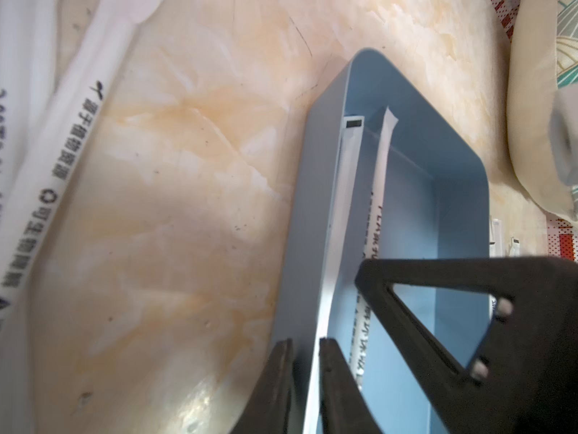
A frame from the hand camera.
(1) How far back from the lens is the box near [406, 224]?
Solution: 19.8 centimetres or so.
